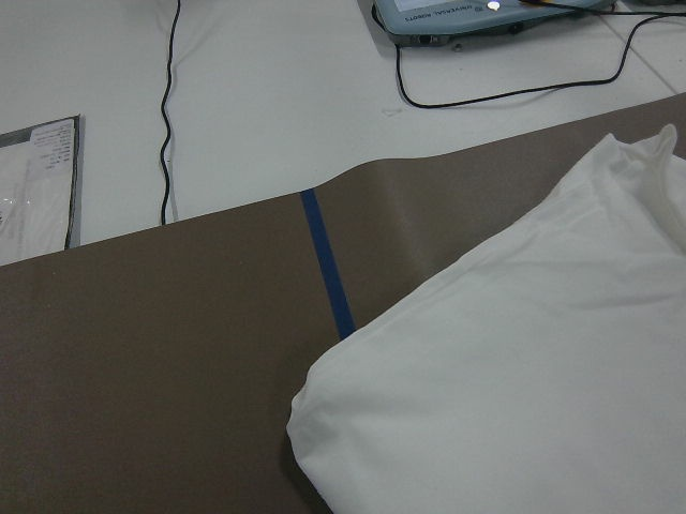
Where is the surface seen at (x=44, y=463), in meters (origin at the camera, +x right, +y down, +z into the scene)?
(-0.161, 0.110, 0.267)

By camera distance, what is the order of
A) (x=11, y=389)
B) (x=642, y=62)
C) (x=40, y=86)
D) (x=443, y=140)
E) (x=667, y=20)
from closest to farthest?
(x=11, y=389) → (x=443, y=140) → (x=642, y=62) → (x=667, y=20) → (x=40, y=86)

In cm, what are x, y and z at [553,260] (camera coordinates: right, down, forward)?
(12.9, 0.0, 30.7)

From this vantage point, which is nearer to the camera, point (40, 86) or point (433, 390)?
point (433, 390)

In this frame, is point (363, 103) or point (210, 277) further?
point (363, 103)

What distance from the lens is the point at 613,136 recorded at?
35.7 centimetres

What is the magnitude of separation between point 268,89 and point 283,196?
0.287m

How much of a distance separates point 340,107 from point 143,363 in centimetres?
37.4

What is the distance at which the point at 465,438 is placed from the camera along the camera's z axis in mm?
254

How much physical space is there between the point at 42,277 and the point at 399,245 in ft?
0.788

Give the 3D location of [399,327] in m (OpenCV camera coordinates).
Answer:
(0.032, 0.039, 0.289)

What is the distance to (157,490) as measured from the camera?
254 millimetres

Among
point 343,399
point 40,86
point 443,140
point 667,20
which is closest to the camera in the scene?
point 343,399

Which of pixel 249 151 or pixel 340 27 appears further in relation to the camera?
pixel 340 27

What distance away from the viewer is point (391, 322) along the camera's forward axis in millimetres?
289

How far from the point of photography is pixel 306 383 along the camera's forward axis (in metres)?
0.268

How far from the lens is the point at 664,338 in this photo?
0.273m

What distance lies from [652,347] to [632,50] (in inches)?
17.68

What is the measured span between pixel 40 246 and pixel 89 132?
164 millimetres

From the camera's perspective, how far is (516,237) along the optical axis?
0.315 meters

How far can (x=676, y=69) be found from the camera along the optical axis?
0.549 m

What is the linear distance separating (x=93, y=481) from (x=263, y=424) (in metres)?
0.092

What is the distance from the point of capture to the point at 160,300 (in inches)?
12.49
